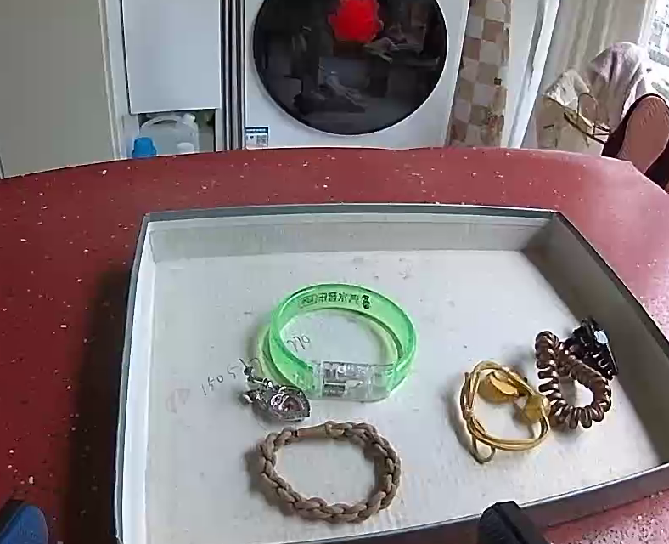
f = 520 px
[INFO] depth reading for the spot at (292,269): 12.8 inches.
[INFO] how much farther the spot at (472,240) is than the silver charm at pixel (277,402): 5.3 inches.
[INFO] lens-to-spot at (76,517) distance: 7.1 inches.
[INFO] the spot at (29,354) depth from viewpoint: 9.8 inches.
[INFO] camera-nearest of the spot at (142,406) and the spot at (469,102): The spot at (142,406).
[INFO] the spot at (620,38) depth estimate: 42.8 inches.
